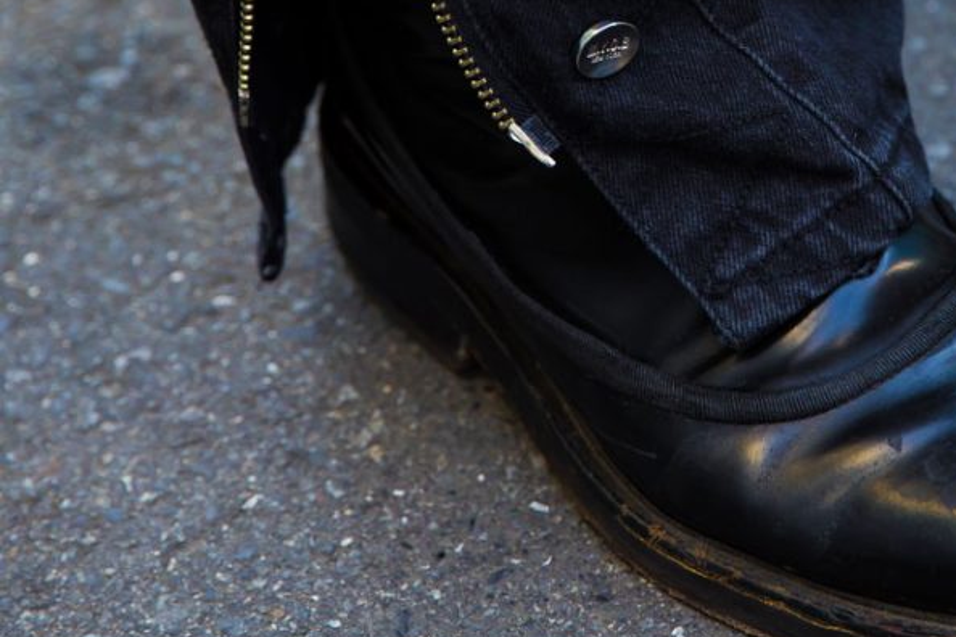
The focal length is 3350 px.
Q: Give the depth of the black leather boot at (x=792, y=433) relative to the camera. Tell me briefly.
A: Approximately 79.9 centimetres.
